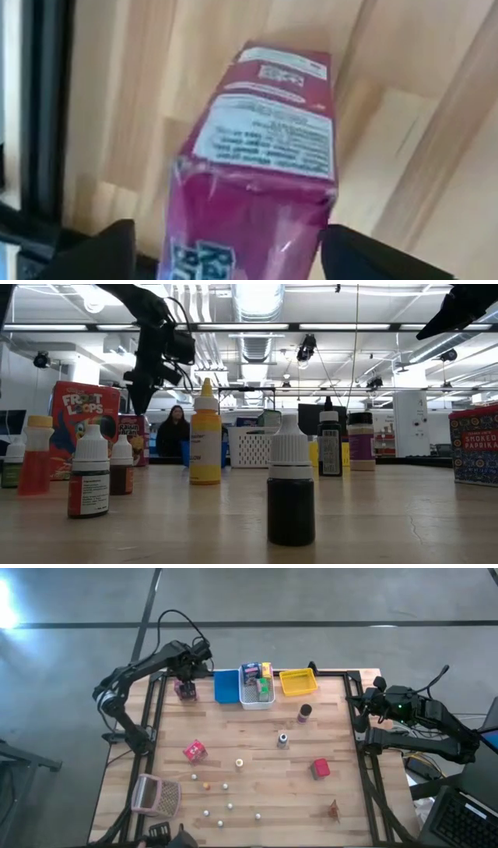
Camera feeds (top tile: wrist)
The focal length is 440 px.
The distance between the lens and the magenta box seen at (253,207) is 10.5 centimetres.
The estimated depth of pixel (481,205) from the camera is 23.3 centimetres.
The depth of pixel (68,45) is 22.5 centimetres.
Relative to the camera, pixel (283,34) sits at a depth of 21.0 centimetres.
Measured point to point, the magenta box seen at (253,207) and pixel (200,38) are 13.1 centimetres apart.
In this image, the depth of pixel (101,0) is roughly 21.5 centimetres.
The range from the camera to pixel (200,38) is 21.6 centimetres.
